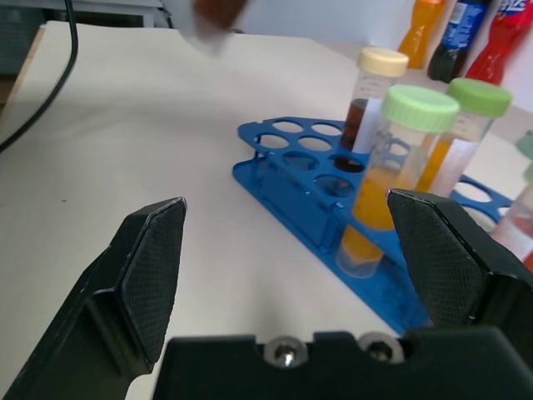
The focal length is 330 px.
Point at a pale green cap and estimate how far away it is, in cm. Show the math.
Pixel: (420, 108)
Opposite edges: (386, 97), (454, 120)
Span in the image = √((454 − 386)² + (120 − 97)²) = 72 px
Physical span ≈ 3.2 cm
Distance = focal length × physical span ÷ span in the image = 330 × 3.2 ÷ 72 = 14.7 cm
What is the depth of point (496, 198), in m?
0.237
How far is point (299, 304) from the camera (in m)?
0.197
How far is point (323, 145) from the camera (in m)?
0.283
